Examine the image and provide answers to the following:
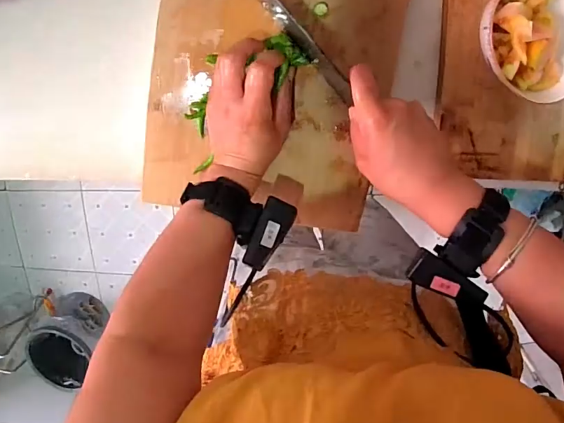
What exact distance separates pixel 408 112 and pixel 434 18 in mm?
168

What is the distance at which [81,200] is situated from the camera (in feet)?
4.066

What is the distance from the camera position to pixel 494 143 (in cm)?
44.9

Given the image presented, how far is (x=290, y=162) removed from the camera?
461mm

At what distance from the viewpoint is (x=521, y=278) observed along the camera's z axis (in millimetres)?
299

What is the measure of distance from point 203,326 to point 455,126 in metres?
0.334

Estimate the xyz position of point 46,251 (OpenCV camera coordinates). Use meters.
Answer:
(-0.811, 0.142, 1.322)

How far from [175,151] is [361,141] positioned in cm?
20.2

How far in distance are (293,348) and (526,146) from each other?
35.5cm

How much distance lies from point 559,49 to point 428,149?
0.220 meters

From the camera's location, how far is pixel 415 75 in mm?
435

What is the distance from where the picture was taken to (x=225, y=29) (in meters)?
0.396

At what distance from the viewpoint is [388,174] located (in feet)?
1.093

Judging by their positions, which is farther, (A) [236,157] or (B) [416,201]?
(A) [236,157]

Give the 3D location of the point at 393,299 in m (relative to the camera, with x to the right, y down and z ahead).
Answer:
(0.108, 0.086, 0.404)

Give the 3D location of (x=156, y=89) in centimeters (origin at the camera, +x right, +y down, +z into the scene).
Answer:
(-13.0, -12.6, 41.8)

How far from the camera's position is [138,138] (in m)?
0.441

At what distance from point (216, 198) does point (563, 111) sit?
0.423 meters

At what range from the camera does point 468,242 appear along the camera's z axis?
0.310 meters
